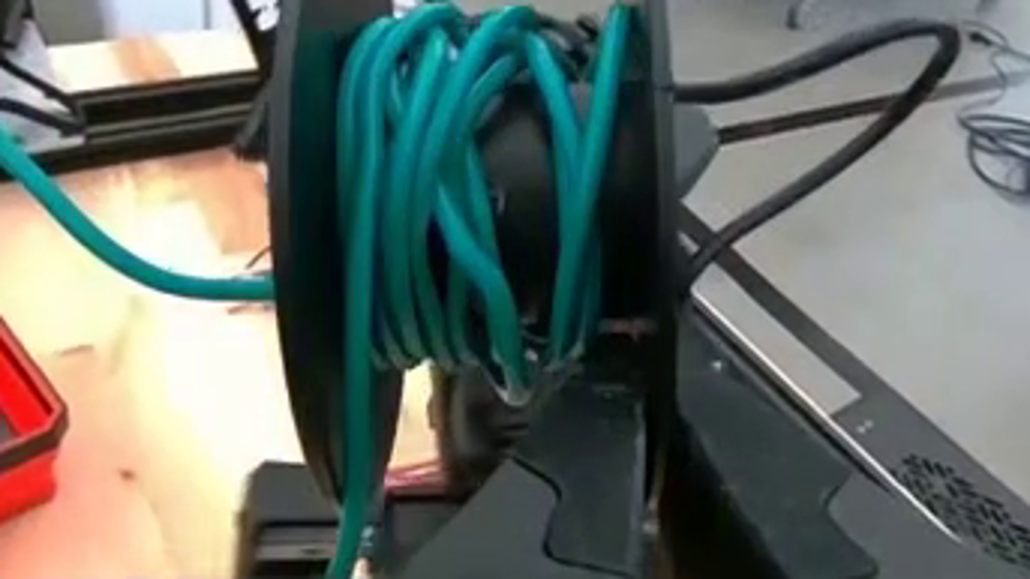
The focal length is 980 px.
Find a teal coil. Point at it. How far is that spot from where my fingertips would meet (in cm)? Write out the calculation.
Where the fingertips would meet: at (651, 380), depth ~ 10.9 cm
Teal coil: at (436, 61), depth ~ 11.6 cm
Forward = object depth - fingertip depth = 11.6 - 10.9 = 0.7 cm
Right of the fingertips ~ -2.5 cm
Down from the fingertips ~ -3.7 cm
Total distance = sqrt(forward**2 + right**2 + down**2) = sqrt(0.7**2 + (-2.5)**2 + (-3.7)**2) = 4.5 cm
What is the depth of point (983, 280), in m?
2.104
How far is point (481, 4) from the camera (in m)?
2.861
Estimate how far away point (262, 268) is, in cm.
60.4
